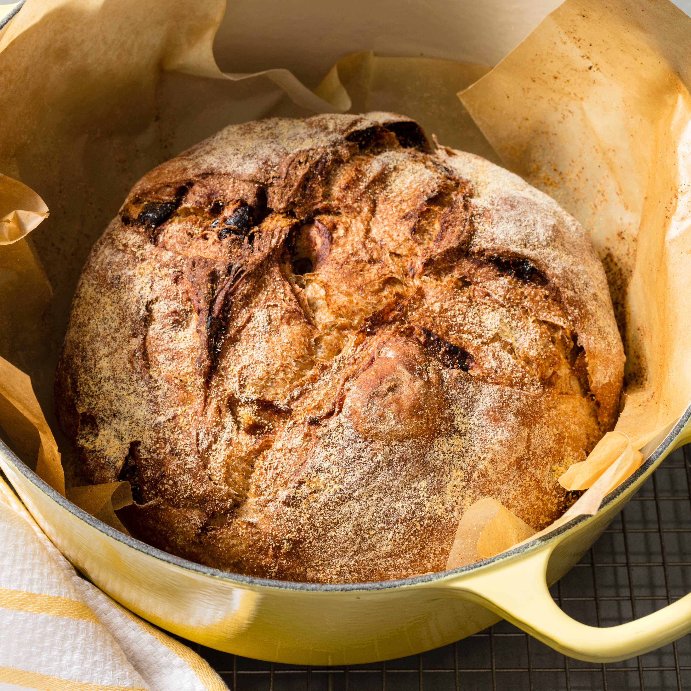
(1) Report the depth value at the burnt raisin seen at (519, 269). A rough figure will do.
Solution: 44 cm
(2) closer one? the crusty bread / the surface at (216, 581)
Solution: the surface at (216, 581)
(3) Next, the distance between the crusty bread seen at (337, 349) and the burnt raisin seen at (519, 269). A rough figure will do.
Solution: 8 cm
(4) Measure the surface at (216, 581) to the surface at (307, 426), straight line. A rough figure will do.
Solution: 7 cm
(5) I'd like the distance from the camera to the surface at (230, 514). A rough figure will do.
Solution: 41 cm
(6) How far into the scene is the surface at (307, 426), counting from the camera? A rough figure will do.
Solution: 40 cm
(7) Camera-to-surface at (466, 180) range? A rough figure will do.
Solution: 46 cm
